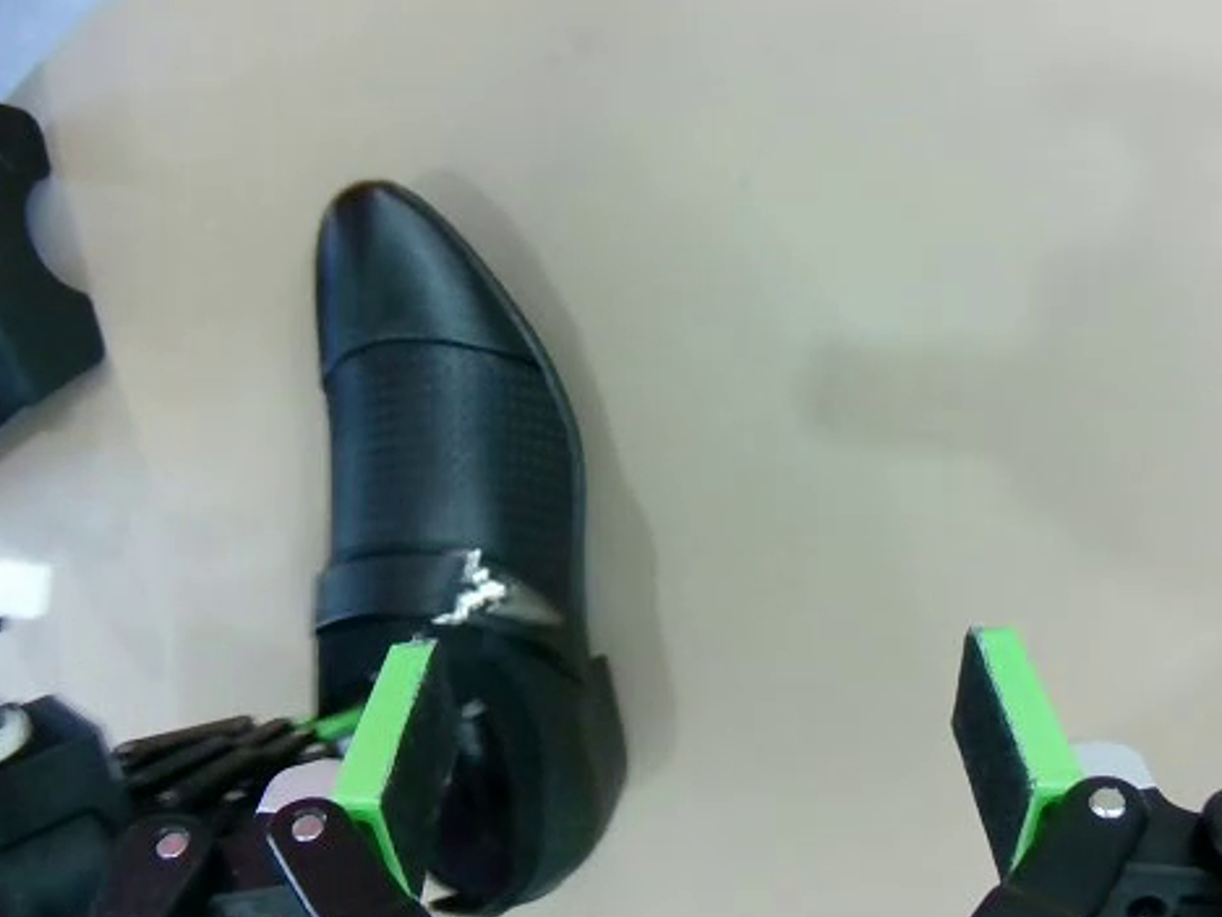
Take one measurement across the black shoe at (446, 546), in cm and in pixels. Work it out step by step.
Physical size ~ 10.0 cm
Edges: (324, 565), (582, 526)
Size in pixels = sqrt((582 - 324)**2 + (565 - 526)**2) = 261 px
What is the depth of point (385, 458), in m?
0.335
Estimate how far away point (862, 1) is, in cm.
32.6
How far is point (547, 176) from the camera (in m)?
0.370
